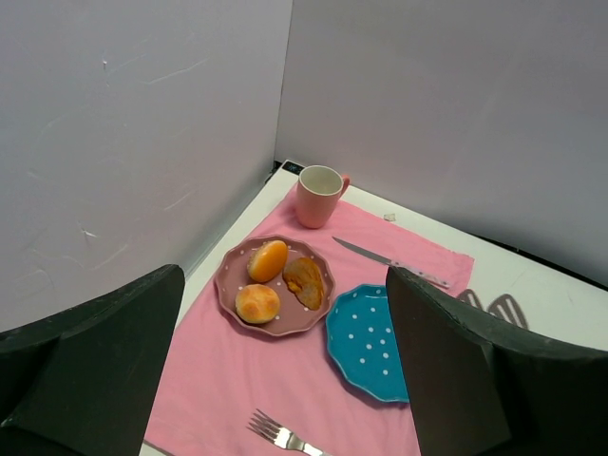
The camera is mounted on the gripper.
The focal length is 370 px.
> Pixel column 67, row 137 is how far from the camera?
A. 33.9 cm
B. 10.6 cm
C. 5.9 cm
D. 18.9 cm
A
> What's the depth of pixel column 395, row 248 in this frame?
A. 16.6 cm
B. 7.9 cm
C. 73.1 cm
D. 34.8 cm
C
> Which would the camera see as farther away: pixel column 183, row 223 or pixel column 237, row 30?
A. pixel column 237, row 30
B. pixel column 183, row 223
B
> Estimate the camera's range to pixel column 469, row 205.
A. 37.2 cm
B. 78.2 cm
B
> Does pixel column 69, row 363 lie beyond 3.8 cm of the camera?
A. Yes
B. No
A
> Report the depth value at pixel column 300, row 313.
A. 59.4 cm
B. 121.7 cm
A
